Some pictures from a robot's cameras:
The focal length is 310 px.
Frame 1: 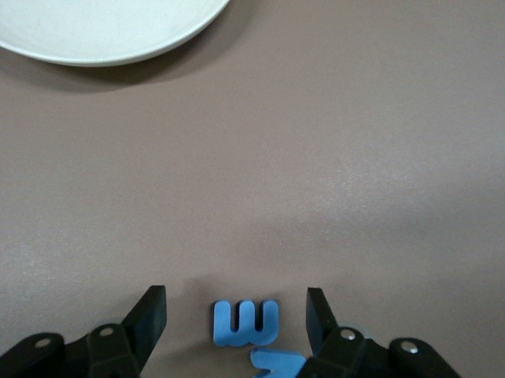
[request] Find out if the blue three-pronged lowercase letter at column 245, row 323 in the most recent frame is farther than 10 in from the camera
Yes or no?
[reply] No
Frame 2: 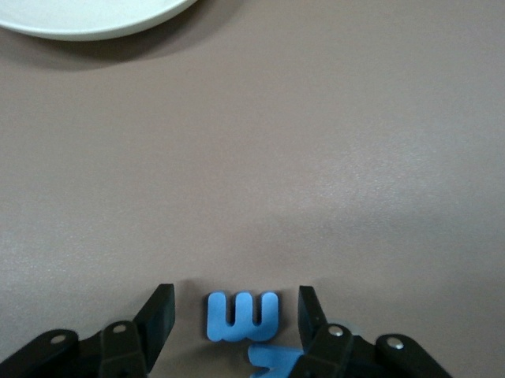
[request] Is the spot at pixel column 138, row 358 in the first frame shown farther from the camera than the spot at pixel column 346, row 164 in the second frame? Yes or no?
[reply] No
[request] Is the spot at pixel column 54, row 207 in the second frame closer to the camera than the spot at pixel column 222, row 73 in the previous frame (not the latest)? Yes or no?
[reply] Yes
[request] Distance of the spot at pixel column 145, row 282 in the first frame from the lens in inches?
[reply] 7.0 in
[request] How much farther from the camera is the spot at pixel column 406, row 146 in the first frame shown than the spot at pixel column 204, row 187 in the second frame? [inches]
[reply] 1.4 in
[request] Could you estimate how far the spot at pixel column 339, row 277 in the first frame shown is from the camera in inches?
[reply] 7.5 in
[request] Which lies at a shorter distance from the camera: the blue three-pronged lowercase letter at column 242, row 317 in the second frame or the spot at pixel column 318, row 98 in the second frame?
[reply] The blue three-pronged lowercase letter at column 242, row 317 in the second frame
